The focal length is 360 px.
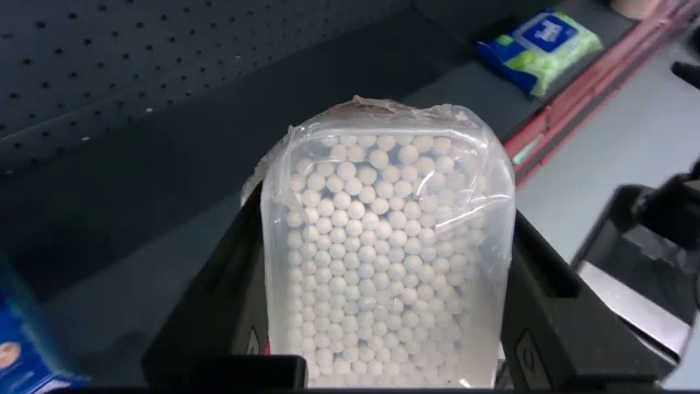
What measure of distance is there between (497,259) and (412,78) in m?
0.488

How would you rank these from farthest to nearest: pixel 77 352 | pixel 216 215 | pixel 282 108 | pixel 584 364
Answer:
pixel 282 108, pixel 216 215, pixel 77 352, pixel 584 364

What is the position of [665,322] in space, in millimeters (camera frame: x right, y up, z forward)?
(400, -152, 447)

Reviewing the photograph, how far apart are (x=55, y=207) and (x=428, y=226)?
1.336 feet

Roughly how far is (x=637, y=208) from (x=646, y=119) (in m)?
1.314

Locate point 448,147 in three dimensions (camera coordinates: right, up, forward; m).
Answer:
(0.026, 0.014, 0.091)

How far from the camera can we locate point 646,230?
51.4 cm

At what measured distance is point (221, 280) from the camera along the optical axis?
3.49 inches

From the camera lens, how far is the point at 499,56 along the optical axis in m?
0.559

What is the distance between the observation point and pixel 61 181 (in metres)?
0.370

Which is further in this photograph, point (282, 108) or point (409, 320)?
point (282, 108)

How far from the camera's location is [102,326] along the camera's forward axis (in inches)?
11.94

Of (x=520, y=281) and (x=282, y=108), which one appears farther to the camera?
(x=282, y=108)

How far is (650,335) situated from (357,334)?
1.697 ft

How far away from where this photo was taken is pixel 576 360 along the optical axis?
70 mm

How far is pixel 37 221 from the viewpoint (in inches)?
13.55

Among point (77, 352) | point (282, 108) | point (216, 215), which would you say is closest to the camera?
point (77, 352)

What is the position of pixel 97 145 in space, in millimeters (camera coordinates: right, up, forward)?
(-279, 63, 396)

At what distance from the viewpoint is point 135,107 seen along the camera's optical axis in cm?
39.5

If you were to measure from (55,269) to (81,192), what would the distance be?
0.084 metres

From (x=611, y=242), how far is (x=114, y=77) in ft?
2.163

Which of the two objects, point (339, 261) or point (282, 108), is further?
point (282, 108)

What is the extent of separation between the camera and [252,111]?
18.03 inches
